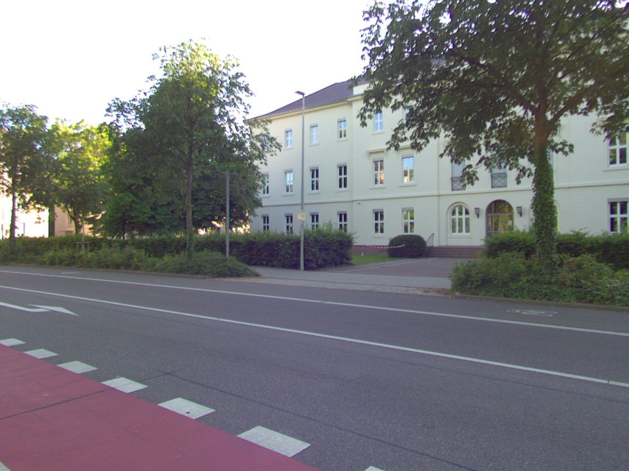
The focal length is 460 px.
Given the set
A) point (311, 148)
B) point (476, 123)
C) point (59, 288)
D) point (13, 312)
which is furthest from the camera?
point (311, 148)

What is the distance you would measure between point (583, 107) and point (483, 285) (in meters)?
5.11

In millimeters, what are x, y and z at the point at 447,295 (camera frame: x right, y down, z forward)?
(3653, 1588, 13019)

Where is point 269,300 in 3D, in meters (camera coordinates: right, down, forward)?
(-1.11, 1.52, 11.19)

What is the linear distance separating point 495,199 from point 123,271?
80.1 ft

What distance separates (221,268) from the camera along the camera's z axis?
18.6 meters

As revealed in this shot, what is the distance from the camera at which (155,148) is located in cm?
1911

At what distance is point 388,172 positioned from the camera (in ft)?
122

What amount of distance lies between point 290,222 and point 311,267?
21938 mm

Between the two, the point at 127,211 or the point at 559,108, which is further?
the point at 127,211

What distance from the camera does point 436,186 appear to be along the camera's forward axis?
1373 inches

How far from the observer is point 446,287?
15.4 m

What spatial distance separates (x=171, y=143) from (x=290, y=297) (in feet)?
30.5

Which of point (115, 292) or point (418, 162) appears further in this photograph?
point (418, 162)

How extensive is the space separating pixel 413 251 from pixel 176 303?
22.3m

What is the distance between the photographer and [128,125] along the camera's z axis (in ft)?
68.8

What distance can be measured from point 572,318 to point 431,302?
3.02 meters

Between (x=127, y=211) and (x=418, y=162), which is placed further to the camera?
(x=418, y=162)

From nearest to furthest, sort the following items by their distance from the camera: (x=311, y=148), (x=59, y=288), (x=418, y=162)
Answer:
1. (x=59, y=288)
2. (x=418, y=162)
3. (x=311, y=148)

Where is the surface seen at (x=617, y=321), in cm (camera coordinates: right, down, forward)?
(547, 151, 874)

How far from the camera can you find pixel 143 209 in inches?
1255

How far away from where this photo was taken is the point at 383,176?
37.7m

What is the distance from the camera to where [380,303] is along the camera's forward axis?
10.8 metres
